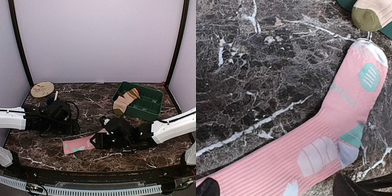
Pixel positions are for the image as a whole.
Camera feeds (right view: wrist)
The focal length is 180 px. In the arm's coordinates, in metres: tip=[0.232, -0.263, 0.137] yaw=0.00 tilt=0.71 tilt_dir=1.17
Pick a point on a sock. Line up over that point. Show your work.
Sock: at (319, 143)
Going straight down, the gripper lands at: (242, 157)
Error right in the picture ≈ 0.099 m
Error up in the picture ≈ 0.012 m
Picture right, in the arm's axes = (cos(yaw), sin(yaw)) = (cos(0.00), sin(0.00)) = (1.000, 0.000)
Picture up, in the arm's axes = (-sin(yaw), cos(yaw)) = (0.000, 1.000)
Move = error right · picture right + error up · picture up = 0.099 · (1.000, 0.000) + 0.012 · (0.000, 1.000) = (0.099, 0.012) m
Goal = tip + move = (0.232, -0.263) + (0.099, 0.012) = (0.331, -0.251) m
Distance to move = √(0.099² + 0.012²) = 0.100 m
Lined up before the move (within 0.02 m)? 0.100 ≥ 0.02, so no
